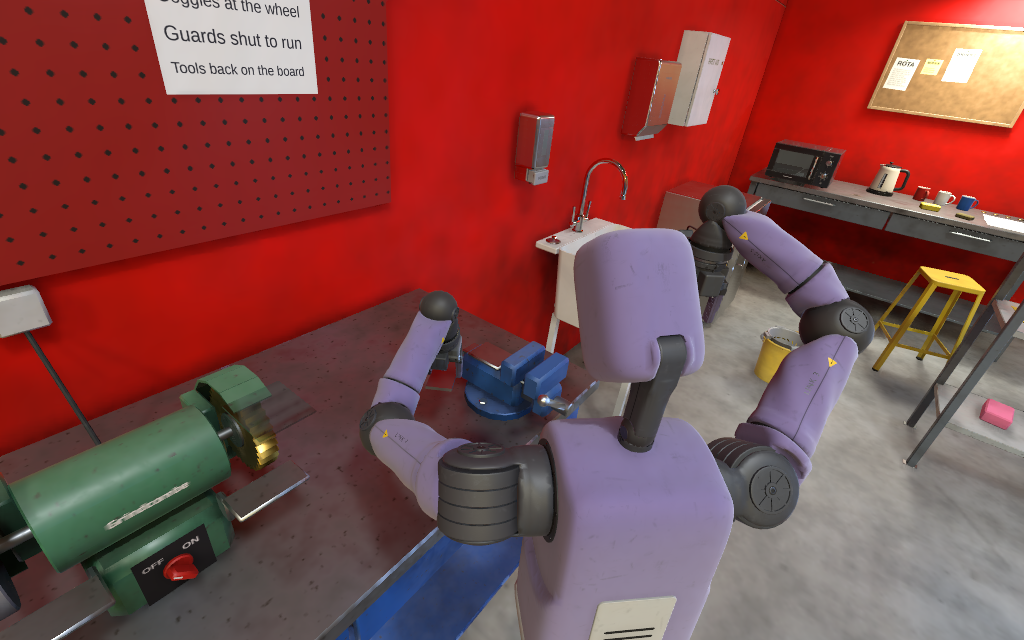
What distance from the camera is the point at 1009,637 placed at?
64.85 inches

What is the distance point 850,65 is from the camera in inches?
149.48

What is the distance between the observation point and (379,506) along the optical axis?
2.716ft

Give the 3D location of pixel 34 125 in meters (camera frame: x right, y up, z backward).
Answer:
(-0.734, 0.299, -0.727)

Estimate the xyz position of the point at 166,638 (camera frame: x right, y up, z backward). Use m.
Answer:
(-0.455, -0.419, -0.623)

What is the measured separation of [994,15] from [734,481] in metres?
4.705

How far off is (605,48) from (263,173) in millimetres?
1551

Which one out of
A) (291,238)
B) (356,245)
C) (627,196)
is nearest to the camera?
(291,238)

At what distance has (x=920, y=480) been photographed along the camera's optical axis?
89.38 inches

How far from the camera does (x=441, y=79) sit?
1346 millimetres

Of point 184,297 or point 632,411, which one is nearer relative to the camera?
point 632,411

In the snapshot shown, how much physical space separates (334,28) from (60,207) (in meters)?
0.628

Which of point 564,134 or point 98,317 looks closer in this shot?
point 98,317

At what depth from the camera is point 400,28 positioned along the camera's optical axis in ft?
3.881

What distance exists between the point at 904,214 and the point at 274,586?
4282 mm

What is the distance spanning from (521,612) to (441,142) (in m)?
1.254

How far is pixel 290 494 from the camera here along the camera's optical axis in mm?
831

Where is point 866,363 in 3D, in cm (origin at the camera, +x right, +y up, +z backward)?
(238.2, -29.2, -317.8)

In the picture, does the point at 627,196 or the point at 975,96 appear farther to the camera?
the point at 975,96

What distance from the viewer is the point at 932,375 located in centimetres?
313.1

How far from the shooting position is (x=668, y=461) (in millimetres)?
493

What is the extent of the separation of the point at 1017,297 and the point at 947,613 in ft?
10.899

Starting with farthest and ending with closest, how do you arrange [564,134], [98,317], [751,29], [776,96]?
[776,96] → [751,29] → [564,134] → [98,317]
